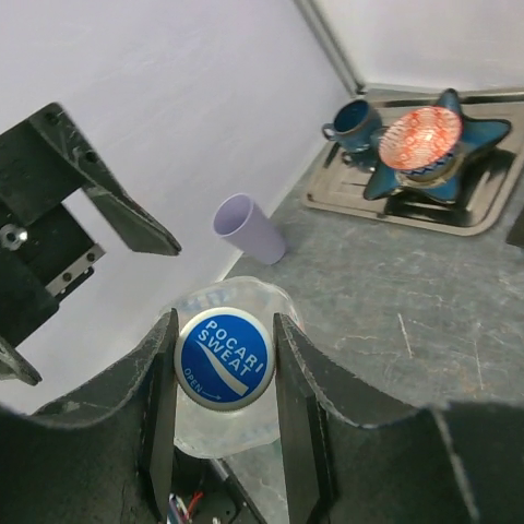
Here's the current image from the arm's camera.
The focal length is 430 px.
Q: I need the blue cup at column 357, row 120 at the lilac cup at column 240, row 223. Do I move it left or right in the picture?
A: Left.
Q: Going by the picture alone, is the lilac cup at column 240, row 223 up or down from the red-patterned bowl at column 417, row 144? One word.
A: Down.
Q: For the round blue-and-white plastic cap at column 223, row 354 to end up at the red-patterned bowl at column 417, row 144, does it shift right or left?
A: Right.
Q: To reach the round blue-and-white plastic cap at column 223, row 354, which is stationary, would the blue cup at column 357, row 120 move closer to the camera or farther from the camera?
A: Closer.
